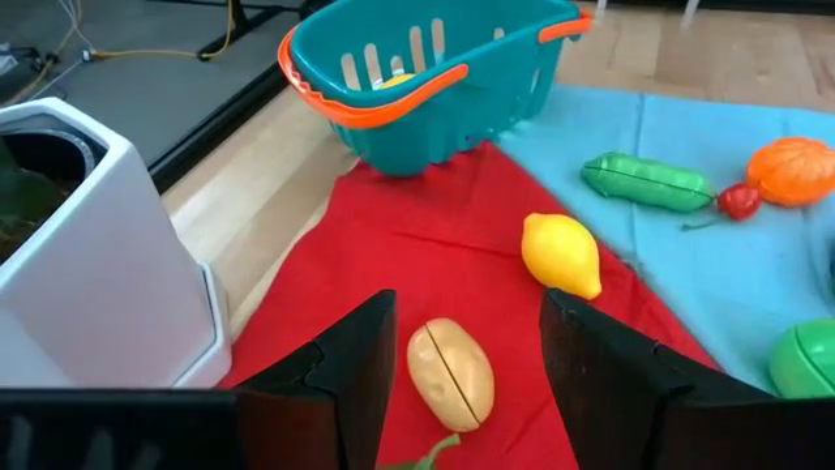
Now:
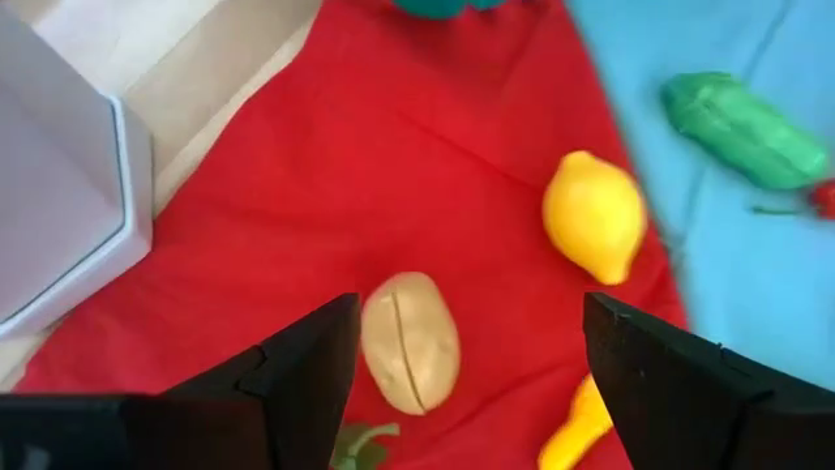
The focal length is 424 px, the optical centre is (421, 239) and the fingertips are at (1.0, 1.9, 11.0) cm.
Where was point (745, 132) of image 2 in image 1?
[644, 179]
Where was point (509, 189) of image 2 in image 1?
[495, 259]
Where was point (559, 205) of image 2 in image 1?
[529, 251]
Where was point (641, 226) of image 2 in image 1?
[598, 251]
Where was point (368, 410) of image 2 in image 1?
[429, 441]
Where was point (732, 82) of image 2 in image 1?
[621, 154]
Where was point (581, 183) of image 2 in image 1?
[540, 232]
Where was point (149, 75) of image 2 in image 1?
[221, 254]
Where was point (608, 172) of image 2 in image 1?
[558, 220]
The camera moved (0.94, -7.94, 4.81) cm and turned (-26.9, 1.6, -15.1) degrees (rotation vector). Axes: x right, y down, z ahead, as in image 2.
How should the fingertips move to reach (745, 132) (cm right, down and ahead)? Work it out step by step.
Match in image 1: (644, 179)
Lens distortion: small
Corrected for the turn = (644, 179) rotated by (26.9, -1.6, 15.1) degrees = (701, 24)
Parallax in y = 24 - 132 = -108 px
Pixels from centre = 24 - 239 = -215 px
Depth = (focal length · move down - pixels from centre · move ahead) / parallax = (424 · (-7.94) - (-215) · 4.81) / (-108) = (-3366.56 - (-1034.15)) / (-108) = -2332.41 / (-108) = 21.6 cm
Right of the camera ≈ 16.7 cm
Down from the camera ≈ -5.6 cm
Offset = (right, down, depth) - fingertips = (16.7, -5.6, 21.6) - (1.0, 1.9, 11.0) = (15.7, -7.5, 10.6) cm
Between the fingers? no
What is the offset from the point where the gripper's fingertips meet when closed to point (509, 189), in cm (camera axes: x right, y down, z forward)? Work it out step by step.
Match in image 1: (495, 259)
Lens distortion: small
Corrected for the turn = (495, 259) rotated by (26.9, -1.6, 15.1) degrees = (508, 71)
Parallax in y = 71 - 189 = -118 px
Pixels from centre = 71 - 239 = -168 px
Depth = (focal length · move down - pixels from centre · move ahead) / parallax = (424 · (-7.94) - (-168) · 4.81) / (-118) = (-3366.56 - (-808.08)) / (-118) = -2558.48 / (-118) = 21.7 cm
Right of the camera = (x - centre x) · depth / focal length = (509 - 421) · 21.7 / 424 = 4.5 cm
Down from the camera = (y - centre y) · depth / focal length = (189 - 239) · 21.7 / 424 = -2.6 cm
Offset = (right, down, depth) - fingertips = (4.5, -2.6, 21.7) - (1.0, 1.9, 11.0) = (3.5, -4.5, 10.7) cm
Between the fingers? no
